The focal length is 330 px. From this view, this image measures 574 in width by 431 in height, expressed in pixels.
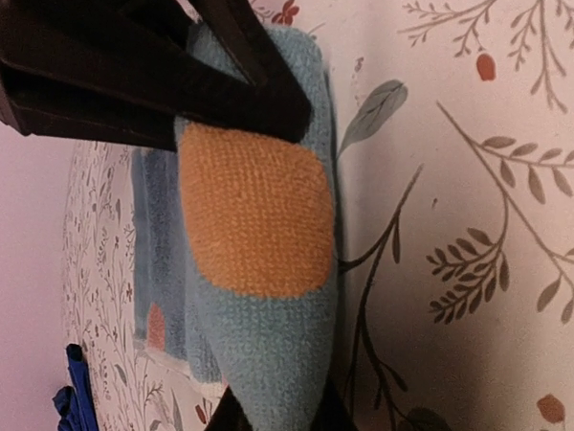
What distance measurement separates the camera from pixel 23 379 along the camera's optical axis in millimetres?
459

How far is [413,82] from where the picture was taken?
8.5 centimetres

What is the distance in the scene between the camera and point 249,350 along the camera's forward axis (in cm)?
6.3

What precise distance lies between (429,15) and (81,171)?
0.51 metres

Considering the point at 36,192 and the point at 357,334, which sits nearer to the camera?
the point at 357,334

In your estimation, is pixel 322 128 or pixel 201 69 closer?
pixel 201 69

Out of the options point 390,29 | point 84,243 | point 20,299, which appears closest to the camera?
point 390,29

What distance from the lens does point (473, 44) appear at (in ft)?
0.24

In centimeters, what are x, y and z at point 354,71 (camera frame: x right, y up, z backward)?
(2.3, 4.8, -10.1)

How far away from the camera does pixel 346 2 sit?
4.13 inches

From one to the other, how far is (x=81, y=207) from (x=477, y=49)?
18.89 inches

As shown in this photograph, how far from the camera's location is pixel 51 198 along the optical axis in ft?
1.69

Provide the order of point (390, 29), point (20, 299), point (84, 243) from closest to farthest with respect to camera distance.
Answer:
1. point (390, 29)
2. point (84, 243)
3. point (20, 299)

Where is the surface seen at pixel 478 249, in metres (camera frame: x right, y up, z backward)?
(0.047, -0.008, -0.070)

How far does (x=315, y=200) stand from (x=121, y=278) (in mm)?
227

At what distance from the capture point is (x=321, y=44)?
112 millimetres

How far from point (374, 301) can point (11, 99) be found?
0.12 metres

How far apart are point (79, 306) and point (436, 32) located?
0.48 m

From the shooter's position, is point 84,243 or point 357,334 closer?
point 357,334

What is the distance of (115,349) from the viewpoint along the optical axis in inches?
9.96

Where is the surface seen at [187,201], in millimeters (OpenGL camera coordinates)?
(-23, 3, -74)

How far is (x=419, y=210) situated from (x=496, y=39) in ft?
0.17

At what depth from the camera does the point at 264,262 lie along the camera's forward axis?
6.7 centimetres
